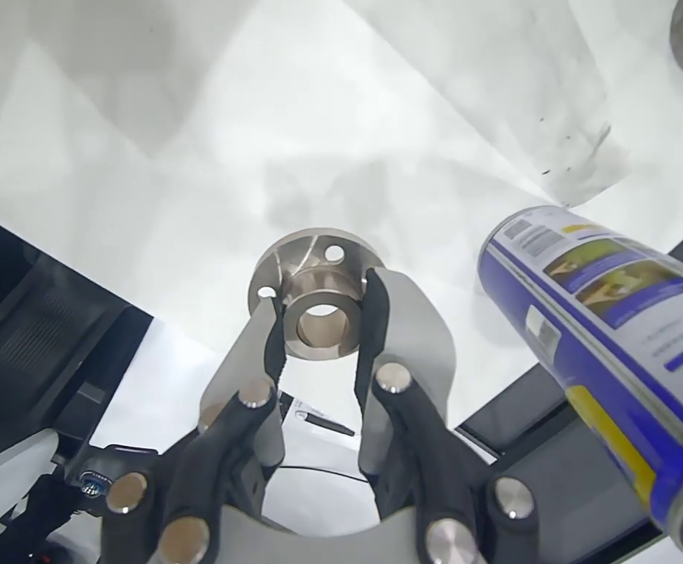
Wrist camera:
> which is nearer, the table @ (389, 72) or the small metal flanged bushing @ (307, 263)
The small metal flanged bushing
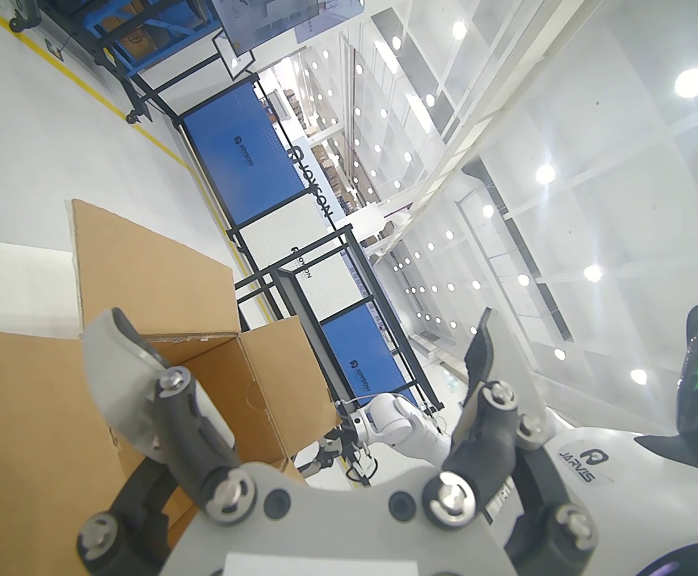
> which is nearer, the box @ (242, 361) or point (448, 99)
The box @ (242, 361)
